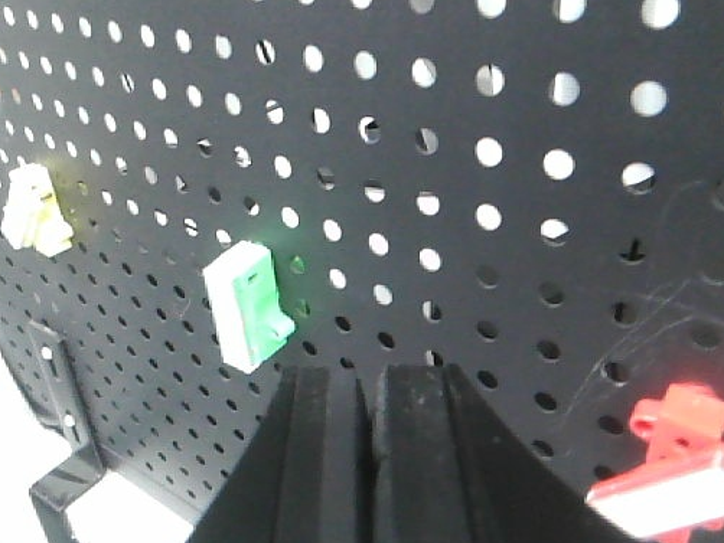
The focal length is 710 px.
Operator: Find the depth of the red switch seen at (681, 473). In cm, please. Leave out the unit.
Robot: 16.2
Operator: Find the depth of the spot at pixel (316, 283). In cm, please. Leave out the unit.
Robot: 22.1
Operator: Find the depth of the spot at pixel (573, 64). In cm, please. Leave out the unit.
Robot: 14.4
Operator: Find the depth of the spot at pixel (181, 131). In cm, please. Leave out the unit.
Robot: 22.9
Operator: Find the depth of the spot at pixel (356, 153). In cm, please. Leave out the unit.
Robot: 18.9
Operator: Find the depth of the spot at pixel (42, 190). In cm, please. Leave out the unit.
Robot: 29.3
